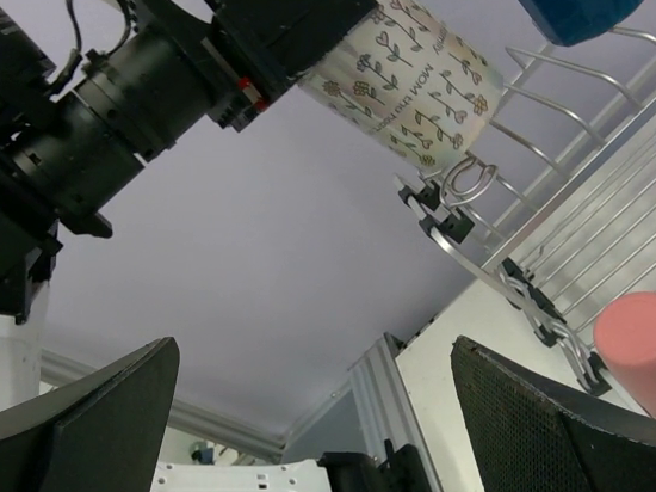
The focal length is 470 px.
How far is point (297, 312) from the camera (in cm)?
70.5
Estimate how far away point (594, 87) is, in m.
0.563
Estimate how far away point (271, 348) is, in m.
0.741
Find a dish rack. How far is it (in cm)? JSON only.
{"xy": [592, 229], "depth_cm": 52.6}
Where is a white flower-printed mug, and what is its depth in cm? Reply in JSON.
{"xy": [404, 79], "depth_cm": 27.4}
